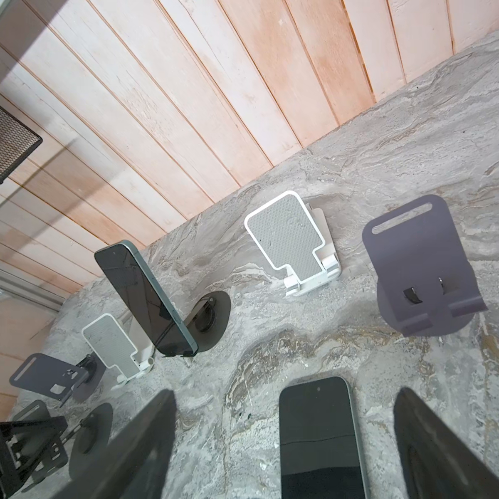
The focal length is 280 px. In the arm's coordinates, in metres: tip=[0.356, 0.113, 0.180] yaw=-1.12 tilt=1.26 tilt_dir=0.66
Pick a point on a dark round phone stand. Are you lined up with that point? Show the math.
Dark round phone stand: pixel (207, 319)
Where the gripper would land if it went straight down: (408, 458)
Error right in the picture ≈ -0.219 m
Error up in the picture ≈ 0.160 m
Picture right, in the arm's axes = (cos(yaw), sin(yaw)) = (cos(-1.12), sin(-1.12)) = (0.436, -0.900)
Picture up, in the arm's axes = (-sin(yaw), cos(yaw)) = (0.900, 0.436)
Move = error right · picture right + error up · picture up = -0.219 · (0.436, -0.900) + 0.160 · (0.900, 0.436) = (0.049, 0.267) m
New position = tip + move = (0.356, 0.113) + (0.049, 0.267) = (0.405, 0.380) m
Length of the move = √(0.049² + 0.267²) = 0.271 m
Lined up (within 0.02 m)? 0.271 ≥ 0.02, so no
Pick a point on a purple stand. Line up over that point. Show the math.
Purple stand: pixel (429, 295)
Where the gripper would land if it went straight down: (408, 458)
Error right in the picture ≈ 0.053 m
Error up in the picture ≈ 0.083 m
Picture right, in the arm's axes = (cos(yaw), sin(yaw)) = (cos(-1.12), sin(-1.12)) = (0.436, -0.900)
Picture up, in the arm's axes = (-sin(yaw), cos(yaw)) = (0.900, 0.436)
Move = error right · picture right + error up · picture up = 0.053 · (0.436, -0.900) + 0.083 · (0.900, 0.436) = (0.098, -0.012) m
New position = tip + move = (0.356, 0.113) + (0.098, -0.012) = (0.454, 0.101) m
Length of the move = √(0.098² + (-0.012)²) = 0.099 m
Lined up before moving (within 0.02 m)? 0.099 ≥ 0.02, so no
